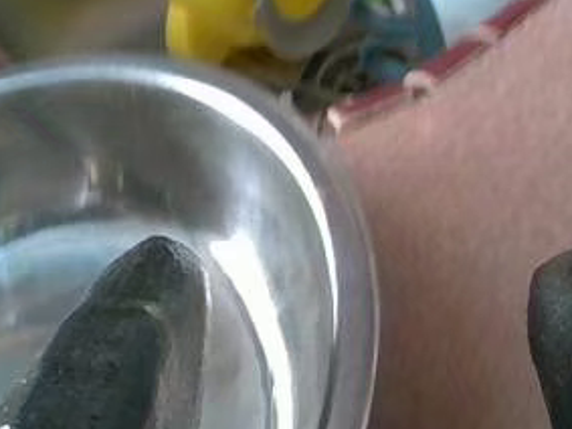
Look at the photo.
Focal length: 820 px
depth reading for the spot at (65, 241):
16.8 cm
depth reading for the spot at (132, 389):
7.1 cm
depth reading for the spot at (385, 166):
15.3 cm
